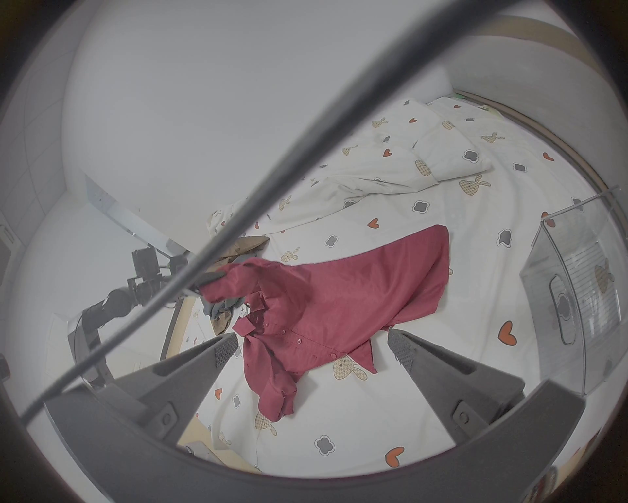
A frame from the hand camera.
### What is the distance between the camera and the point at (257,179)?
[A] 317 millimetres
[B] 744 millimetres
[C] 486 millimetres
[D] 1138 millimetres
[D] 1138 millimetres

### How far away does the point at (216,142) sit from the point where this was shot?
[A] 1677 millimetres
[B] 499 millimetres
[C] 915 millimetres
[C] 915 millimetres

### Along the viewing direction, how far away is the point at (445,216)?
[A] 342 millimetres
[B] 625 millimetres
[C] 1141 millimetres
[A] 342 millimetres

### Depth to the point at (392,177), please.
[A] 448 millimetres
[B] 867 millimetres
[A] 448 millimetres

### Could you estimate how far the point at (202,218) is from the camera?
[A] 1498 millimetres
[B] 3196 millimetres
[A] 1498 millimetres

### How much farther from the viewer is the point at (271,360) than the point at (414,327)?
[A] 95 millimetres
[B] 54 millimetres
[A] 95 millimetres

